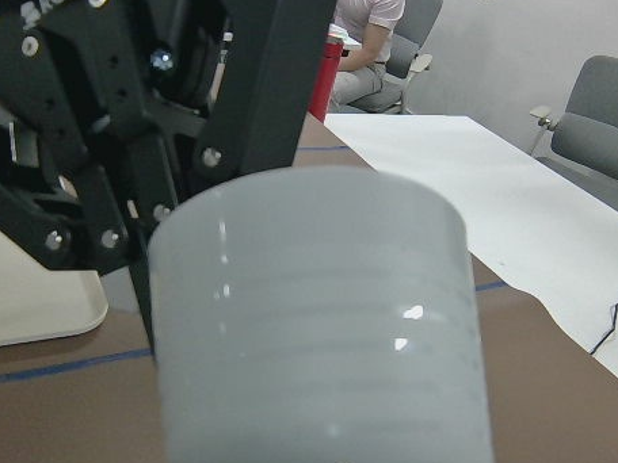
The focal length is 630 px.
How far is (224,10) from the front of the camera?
18.1 centimetres

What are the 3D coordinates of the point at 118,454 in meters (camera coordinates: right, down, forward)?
(-0.147, 0.172, 0.484)

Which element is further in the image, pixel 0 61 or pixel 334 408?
pixel 0 61

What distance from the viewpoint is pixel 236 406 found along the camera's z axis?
4.59 inches

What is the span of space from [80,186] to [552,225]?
4.039 feet

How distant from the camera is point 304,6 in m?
0.16

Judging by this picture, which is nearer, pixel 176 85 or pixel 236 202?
pixel 236 202

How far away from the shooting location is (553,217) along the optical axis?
1.32 meters

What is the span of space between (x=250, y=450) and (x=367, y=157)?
50.01 inches

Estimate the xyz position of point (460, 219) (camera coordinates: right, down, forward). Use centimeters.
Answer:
(3.6, -0.3, 14.8)

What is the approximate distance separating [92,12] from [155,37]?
0.02 metres

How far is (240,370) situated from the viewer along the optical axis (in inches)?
4.62

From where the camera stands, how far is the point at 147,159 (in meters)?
0.18

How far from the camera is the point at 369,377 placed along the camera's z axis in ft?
0.38

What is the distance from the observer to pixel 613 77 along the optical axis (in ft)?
8.07

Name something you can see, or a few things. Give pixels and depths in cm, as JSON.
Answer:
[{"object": "cup", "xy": [327, 355], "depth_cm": 11.5}]

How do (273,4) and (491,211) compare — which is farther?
(491,211)

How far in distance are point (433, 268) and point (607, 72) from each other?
268.5cm
